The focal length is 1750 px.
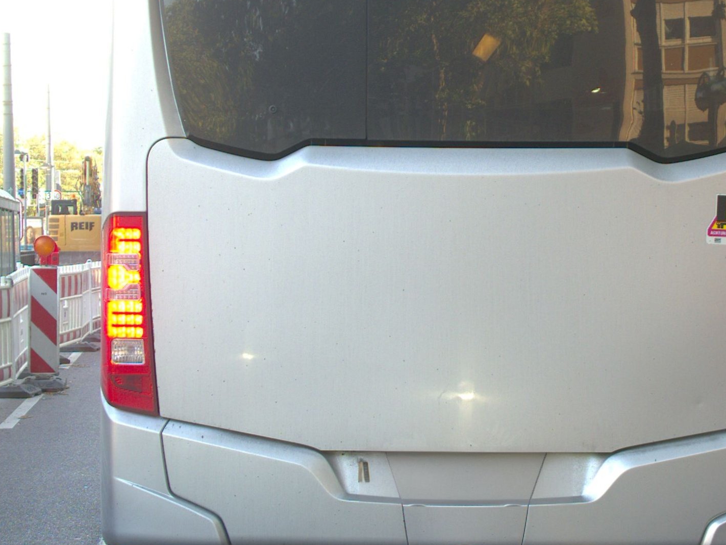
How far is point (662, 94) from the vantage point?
5.84 m

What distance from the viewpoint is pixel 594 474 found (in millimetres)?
5910

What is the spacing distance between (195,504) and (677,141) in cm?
202

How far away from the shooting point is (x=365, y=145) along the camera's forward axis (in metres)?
5.88

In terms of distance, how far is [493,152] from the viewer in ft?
19.1

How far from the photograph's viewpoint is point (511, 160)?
586 cm

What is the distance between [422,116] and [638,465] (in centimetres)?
137

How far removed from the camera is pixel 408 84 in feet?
19.2

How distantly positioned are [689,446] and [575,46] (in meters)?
1.38

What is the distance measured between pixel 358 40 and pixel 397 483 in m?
1.47

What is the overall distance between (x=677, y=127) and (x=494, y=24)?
70 cm

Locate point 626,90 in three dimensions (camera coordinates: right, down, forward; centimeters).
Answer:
(88, -60, 583)

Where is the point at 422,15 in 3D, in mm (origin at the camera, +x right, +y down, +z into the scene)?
(200, -854, 5833)

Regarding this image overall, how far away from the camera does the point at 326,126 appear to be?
584cm

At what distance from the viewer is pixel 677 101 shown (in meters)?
5.85

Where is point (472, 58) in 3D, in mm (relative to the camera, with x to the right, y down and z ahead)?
(367, -708, 5830)

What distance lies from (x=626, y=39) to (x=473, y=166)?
0.66 meters

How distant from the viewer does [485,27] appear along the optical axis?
5796mm
